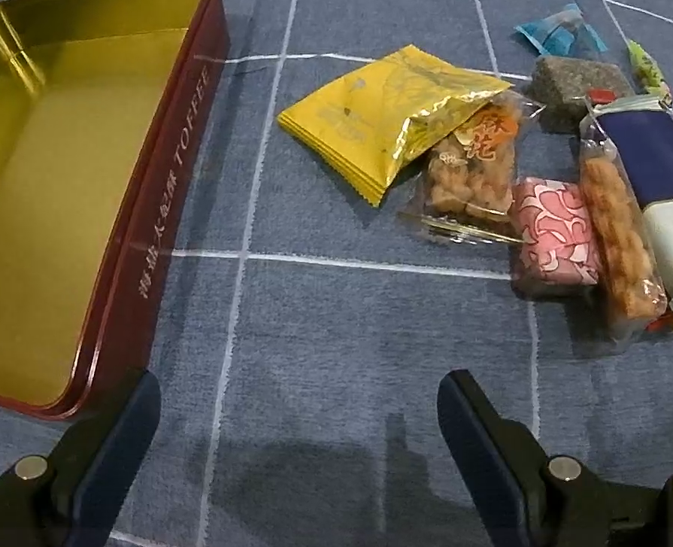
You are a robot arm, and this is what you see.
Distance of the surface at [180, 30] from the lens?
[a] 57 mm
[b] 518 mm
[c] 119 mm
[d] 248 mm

[d]

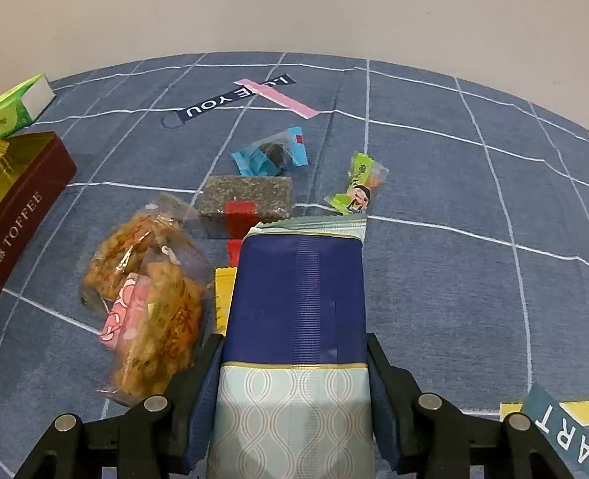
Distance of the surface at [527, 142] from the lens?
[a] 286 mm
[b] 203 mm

[a]

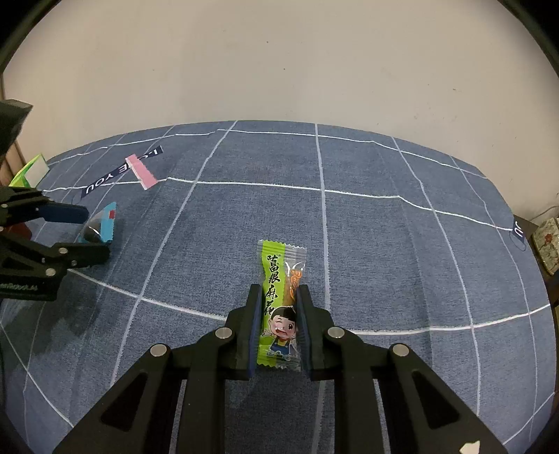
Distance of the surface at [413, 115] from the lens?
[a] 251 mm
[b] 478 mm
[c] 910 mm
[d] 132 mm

[a]

